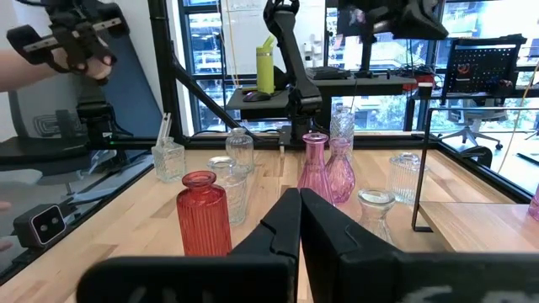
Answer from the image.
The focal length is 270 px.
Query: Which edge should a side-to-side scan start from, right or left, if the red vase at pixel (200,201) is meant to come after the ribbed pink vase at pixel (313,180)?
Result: Right
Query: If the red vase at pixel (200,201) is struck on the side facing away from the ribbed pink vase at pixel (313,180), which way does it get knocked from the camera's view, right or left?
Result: Right
